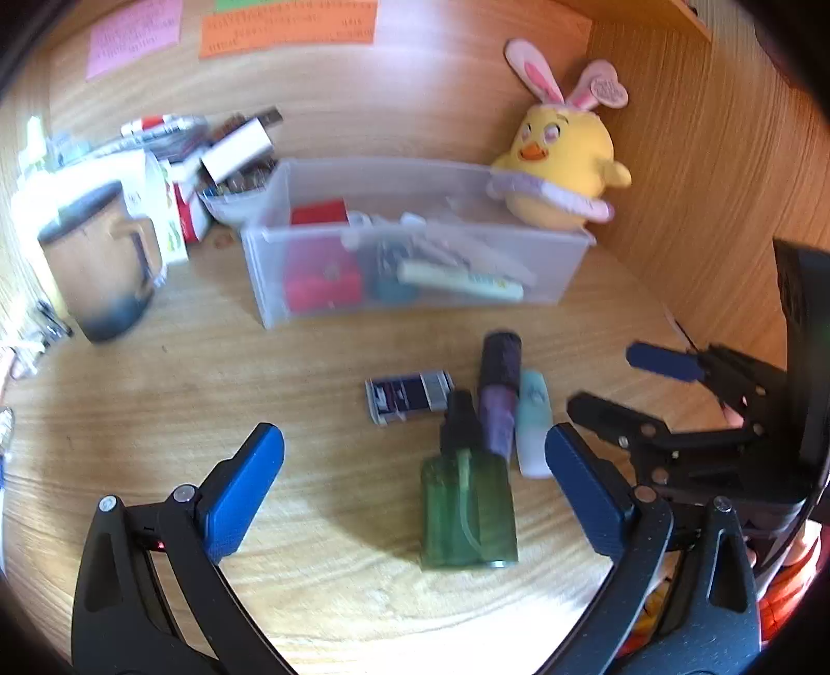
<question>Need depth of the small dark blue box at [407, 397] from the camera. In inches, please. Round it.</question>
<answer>7 inches.</answer>
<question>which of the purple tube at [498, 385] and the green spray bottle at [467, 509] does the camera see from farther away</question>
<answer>The purple tube.</answer>
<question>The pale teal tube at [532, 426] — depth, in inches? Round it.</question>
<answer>7 inches.</answer>
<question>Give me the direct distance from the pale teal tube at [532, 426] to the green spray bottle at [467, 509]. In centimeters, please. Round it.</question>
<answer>8 centimeters.</answer>
